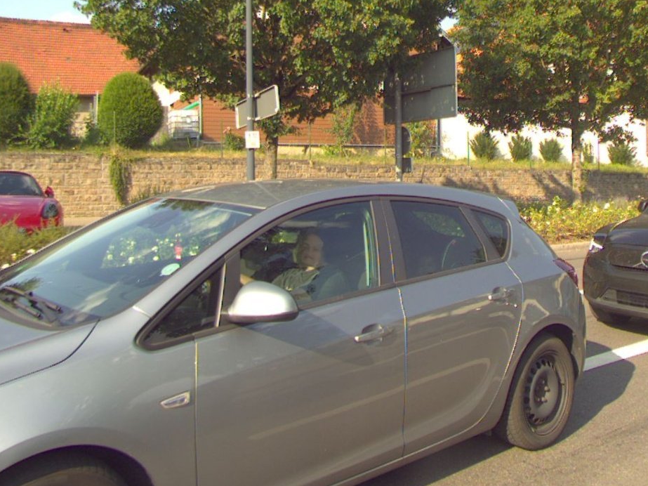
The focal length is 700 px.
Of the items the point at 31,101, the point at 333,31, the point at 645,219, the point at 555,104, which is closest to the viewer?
the point at 645,219

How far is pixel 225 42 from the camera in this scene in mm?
13162

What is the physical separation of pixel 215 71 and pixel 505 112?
334 inches

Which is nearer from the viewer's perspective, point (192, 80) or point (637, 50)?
point (192, 80)

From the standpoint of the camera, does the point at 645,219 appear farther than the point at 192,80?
No

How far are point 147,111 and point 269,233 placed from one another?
20.8 metres

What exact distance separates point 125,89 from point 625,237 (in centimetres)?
1892

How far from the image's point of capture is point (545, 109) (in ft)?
59.3

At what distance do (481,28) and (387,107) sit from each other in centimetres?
432

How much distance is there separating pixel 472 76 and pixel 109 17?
9611 millimetres

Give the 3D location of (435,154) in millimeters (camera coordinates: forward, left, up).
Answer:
(29378, -4752, 3638)

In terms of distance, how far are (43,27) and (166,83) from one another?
108 feet

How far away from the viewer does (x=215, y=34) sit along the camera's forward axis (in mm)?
15104

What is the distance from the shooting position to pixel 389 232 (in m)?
3.27

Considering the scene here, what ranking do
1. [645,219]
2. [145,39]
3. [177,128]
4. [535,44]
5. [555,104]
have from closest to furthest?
[645,219] < [145,39] < [535,44] < [555,104] < [177,128]

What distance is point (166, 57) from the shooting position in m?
13.6

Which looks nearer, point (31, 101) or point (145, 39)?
point (145, 39)

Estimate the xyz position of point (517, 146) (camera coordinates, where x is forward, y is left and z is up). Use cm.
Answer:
(3027, -853, 409)

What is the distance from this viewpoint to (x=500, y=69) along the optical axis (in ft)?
55.5

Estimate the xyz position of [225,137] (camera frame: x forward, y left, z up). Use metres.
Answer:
(25.80, 3.66, 3.80)

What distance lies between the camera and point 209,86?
46.4 feet

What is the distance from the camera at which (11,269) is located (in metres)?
3.53

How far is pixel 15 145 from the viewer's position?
2177 centimetres
